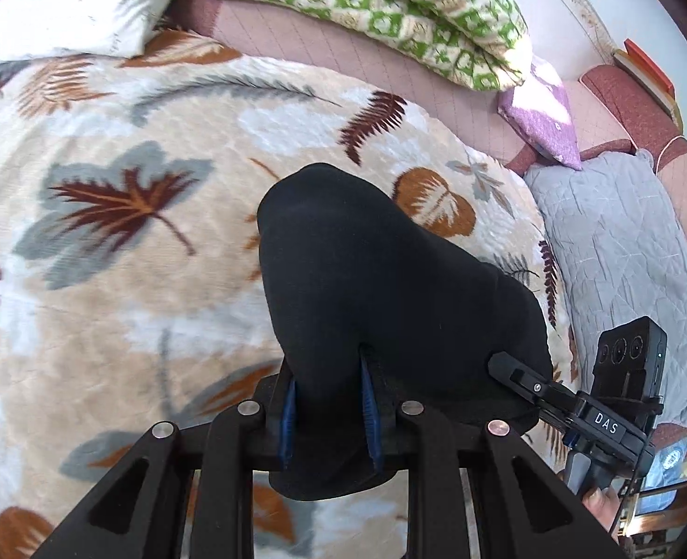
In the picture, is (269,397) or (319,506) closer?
(269,397)

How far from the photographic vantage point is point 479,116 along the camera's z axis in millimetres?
431

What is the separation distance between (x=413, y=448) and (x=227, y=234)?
0.18m

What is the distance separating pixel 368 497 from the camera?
0.508 ft

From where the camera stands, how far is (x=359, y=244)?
12.8cm

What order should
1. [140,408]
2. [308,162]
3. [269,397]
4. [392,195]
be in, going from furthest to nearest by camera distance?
[392,195] > [308,162] > [140,408] > [269,397]

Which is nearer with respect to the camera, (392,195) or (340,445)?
(340,445)

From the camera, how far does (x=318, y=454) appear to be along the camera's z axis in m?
0.10

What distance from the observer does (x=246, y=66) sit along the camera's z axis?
0.950ft

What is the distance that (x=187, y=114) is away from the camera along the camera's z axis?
0.21 metres

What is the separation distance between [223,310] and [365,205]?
10.6 centimetres

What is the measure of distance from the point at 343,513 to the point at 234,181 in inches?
10.15

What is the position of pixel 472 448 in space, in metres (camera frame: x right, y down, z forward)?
(0.038, 0.049, 0.067)

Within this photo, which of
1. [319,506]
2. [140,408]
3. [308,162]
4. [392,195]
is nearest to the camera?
[140,408]

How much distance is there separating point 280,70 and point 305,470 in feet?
1.43

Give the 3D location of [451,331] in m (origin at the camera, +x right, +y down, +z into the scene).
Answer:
(0.058, 0.028, 0.146)

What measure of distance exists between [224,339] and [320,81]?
1.206 feet

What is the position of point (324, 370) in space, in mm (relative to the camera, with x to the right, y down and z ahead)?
(-7, 36, 109)

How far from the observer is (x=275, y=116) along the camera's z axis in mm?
263

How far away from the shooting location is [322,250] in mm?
122

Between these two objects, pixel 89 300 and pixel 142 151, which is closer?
pixel 89 300

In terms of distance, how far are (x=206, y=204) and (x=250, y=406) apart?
16.3cm

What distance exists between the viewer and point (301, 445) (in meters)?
0.10
